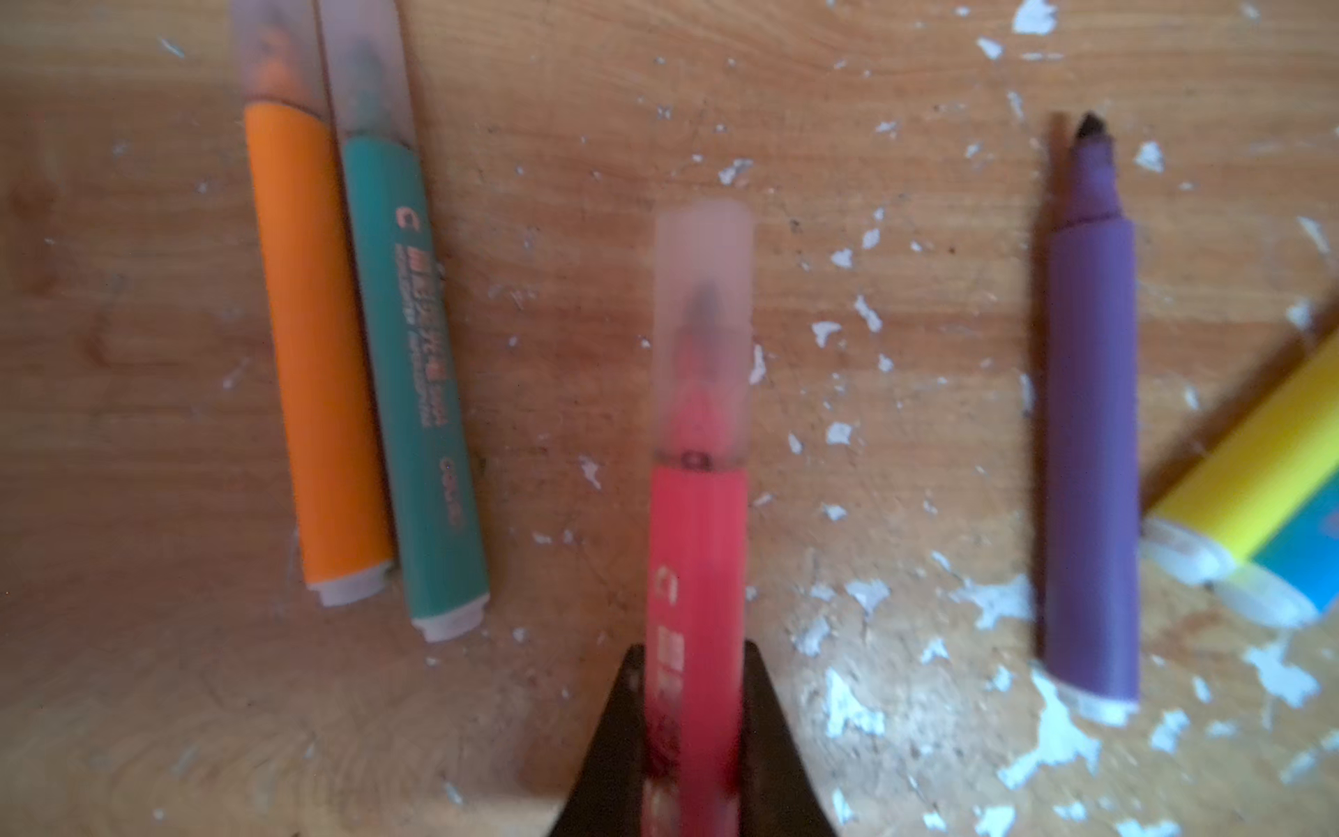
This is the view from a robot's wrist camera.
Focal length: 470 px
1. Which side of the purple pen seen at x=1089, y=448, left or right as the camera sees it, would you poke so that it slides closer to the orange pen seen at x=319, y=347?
Right
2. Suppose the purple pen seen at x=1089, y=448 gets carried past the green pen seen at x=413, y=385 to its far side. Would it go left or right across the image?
Left
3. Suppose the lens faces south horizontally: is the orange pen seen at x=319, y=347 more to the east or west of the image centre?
East
